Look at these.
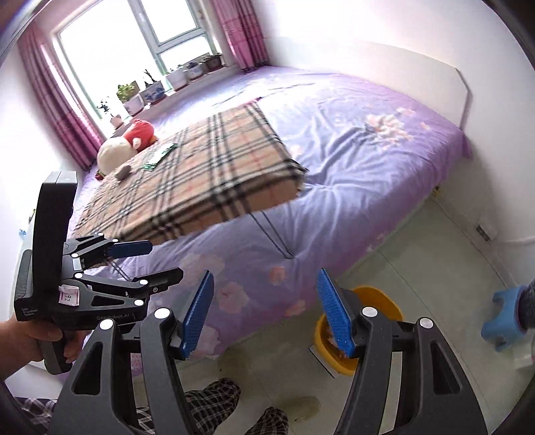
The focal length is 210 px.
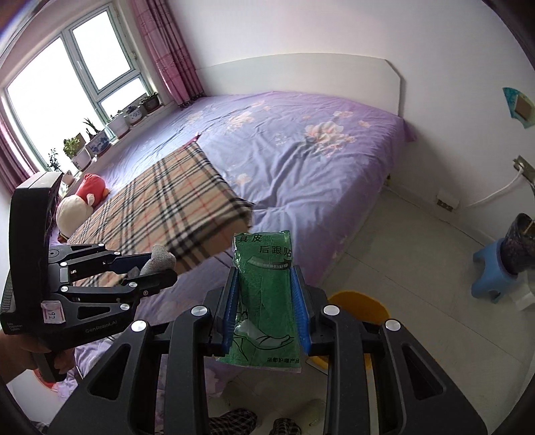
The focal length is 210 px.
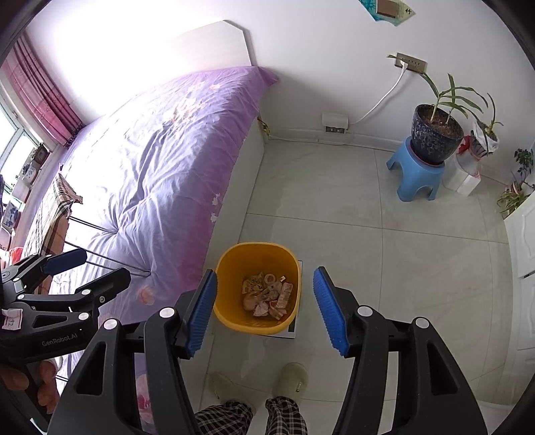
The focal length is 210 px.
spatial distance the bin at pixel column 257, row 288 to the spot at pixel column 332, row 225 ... 45.7 cm
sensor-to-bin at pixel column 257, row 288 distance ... 65.5 cm
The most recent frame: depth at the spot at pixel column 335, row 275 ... 79.6 cm
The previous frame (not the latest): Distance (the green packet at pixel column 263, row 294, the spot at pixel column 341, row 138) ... 79.3 cm
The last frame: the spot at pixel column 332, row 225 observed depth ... 90.2 cm
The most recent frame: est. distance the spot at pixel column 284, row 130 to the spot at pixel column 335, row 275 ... 84.8 cm
